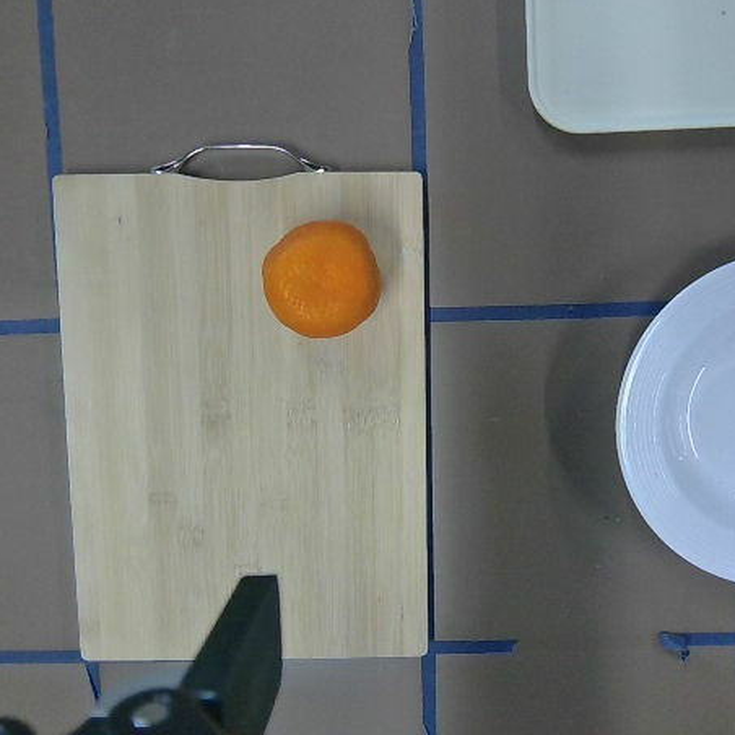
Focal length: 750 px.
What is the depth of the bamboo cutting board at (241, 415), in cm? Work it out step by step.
Real span ≈ 24.0 cm
Edges: (67, 418), (425, 412)
Span in pixels = √((425 - 67)² + (418 - 412)²) = 358 px
Distance from the camera = focal length × real span / span in pixels = 750 × 24.0 / 358 = 50.3 cm
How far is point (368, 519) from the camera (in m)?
0.515
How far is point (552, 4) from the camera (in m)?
0.489
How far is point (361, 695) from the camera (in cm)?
53.9
